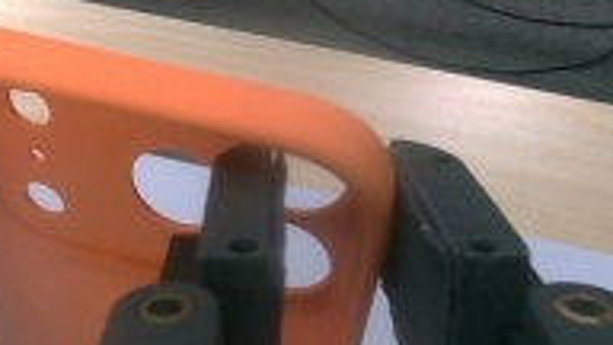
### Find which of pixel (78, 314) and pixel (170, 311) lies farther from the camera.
pixel (78, 314)

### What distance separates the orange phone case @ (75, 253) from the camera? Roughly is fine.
around 11 cm

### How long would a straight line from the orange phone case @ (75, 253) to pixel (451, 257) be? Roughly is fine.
around 6 cm

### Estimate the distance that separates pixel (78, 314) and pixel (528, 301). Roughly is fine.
around 8 cm

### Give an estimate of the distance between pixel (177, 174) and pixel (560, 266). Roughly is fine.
around 15 cm

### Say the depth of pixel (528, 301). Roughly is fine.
around 7 cm

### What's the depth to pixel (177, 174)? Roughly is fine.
around 27 cm

